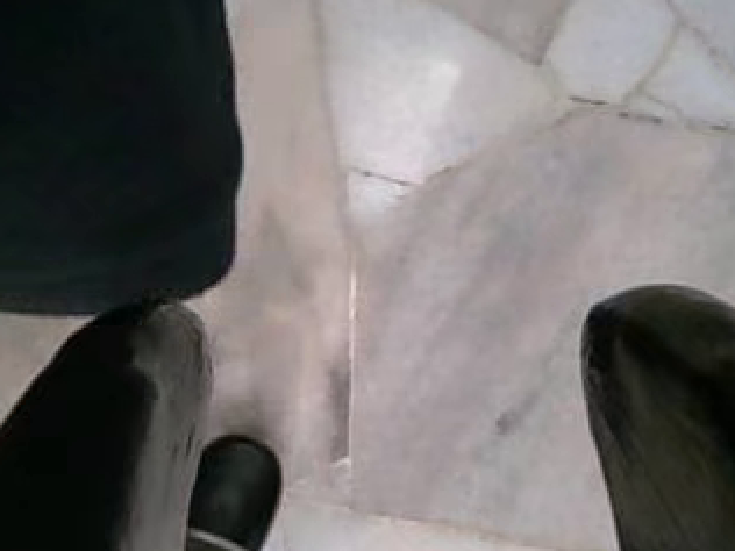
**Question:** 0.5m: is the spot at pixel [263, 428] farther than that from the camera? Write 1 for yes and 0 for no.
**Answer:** 1

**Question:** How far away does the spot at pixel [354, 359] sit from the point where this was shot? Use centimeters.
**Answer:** 66.1cm

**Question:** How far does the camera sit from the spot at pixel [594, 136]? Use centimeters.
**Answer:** 68.4cm

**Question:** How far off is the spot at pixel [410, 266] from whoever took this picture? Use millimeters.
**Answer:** 667mm

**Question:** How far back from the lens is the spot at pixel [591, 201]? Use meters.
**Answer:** 0.681m

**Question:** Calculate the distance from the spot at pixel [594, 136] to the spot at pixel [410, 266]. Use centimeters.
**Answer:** 15.9cm

